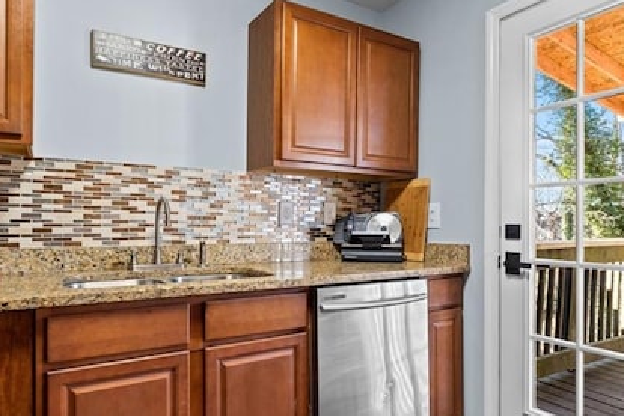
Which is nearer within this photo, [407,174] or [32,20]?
[32,20]

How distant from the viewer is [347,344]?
1603 millimetres

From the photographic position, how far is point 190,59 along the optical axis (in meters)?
1.96

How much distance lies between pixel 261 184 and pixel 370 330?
943 mm

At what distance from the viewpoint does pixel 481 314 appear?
202 centimetres

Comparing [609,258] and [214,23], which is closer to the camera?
[609,258]

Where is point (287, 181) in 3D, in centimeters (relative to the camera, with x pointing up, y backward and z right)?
(14, -227, -15)

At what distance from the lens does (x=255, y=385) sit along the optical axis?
4.63ft

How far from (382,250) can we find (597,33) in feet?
4.11

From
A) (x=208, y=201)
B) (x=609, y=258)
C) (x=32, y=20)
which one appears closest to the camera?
(x=32, y=20)

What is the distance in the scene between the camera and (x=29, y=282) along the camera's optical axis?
131 cm

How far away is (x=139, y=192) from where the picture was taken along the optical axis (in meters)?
1.80

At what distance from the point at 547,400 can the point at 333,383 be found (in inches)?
36.8

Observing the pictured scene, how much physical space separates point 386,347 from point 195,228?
3.34ft

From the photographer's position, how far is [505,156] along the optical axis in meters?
1.98

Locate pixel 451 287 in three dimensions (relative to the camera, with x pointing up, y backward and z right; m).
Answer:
(-0.39, -2.06, 0.67)

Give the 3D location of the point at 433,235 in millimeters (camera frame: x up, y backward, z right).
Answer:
(-155, -2294, 644)

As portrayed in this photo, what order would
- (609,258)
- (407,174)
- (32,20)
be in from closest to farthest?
(32,20), (609,258), (407,174)

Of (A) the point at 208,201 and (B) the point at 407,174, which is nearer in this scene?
(A) the point at 208,201

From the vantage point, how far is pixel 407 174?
7.81ft

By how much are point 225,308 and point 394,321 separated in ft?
2.48

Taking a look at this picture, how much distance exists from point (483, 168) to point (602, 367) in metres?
0.94

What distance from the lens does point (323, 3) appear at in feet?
8.13
